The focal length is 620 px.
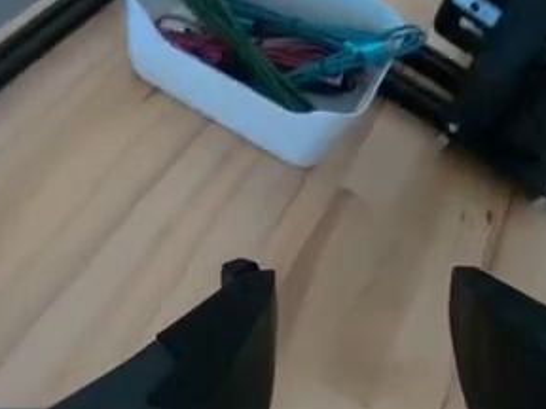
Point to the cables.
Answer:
[275, 36]

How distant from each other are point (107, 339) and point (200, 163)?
0.480ft

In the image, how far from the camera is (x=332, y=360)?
41.4 cm

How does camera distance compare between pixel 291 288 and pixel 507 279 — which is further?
pixel 507 279

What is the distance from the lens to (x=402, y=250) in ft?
1.55

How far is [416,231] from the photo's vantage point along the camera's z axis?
0.49 meters

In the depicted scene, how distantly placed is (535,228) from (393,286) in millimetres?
161

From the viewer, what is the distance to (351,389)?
0.41m

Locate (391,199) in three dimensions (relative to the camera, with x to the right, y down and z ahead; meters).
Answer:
(0.097, -0.004, 0.496)

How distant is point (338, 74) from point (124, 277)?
22.6cm

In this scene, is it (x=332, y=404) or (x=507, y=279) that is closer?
(x=332, y=404)

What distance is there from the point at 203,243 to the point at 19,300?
0.394 ft

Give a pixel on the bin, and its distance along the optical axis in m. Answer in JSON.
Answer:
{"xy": [256, 103], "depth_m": 0.444}

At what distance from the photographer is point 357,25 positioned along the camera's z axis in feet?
1.63

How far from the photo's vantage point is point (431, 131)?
0.55m

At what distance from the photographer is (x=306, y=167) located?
1.600 feet

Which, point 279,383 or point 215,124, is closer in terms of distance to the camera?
point 279,383

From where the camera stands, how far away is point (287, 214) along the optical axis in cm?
46.2

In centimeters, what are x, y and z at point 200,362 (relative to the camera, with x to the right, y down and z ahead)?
(-0.8, 1.8, 7.1)
